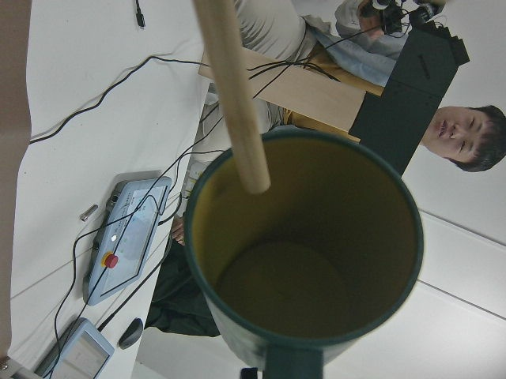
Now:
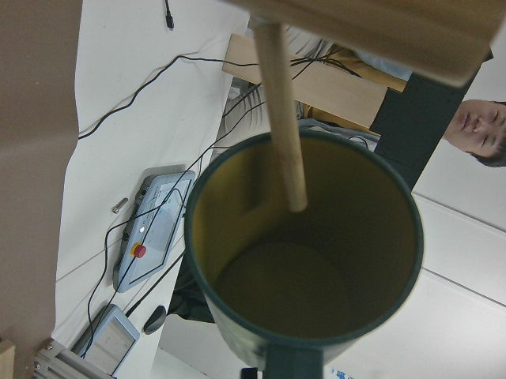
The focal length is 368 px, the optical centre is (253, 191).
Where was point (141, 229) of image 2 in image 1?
[113, 237]
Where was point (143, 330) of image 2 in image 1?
[118, 344]
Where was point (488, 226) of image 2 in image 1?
[467, 231]
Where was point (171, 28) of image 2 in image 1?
[142, 26]
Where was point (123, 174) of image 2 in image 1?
[92, 180]
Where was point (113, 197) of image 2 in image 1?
[81, 204]
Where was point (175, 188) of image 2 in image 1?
[150, 194]
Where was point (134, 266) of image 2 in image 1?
[106, 277]
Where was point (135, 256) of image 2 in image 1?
[106, 266]
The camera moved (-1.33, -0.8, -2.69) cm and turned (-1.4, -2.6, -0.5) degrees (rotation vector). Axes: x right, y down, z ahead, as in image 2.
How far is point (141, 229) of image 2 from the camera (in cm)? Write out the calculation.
Same point in image 1: (113, 237)
Lens distortion: small
With the camera's turn undone = (113, 237) rotated by (1.4, 2.6, 0.5) degrees = (132, 226)
Disparity in x = 132 − 141 = -9 px, too small to triangulate
Depth ≈ 82.1 cm
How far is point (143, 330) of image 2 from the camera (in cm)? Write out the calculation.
Same point in image 1: (118, 344)
Lens distortion: small
With the camera's turn undone = (118, 344) rotated by (1.4, 2.6, 0.5) degrees = (137, 330)
Disparity in x = 137 − 143 = -6 px, too small to triangulate
Depth ≈ 122.8 cm
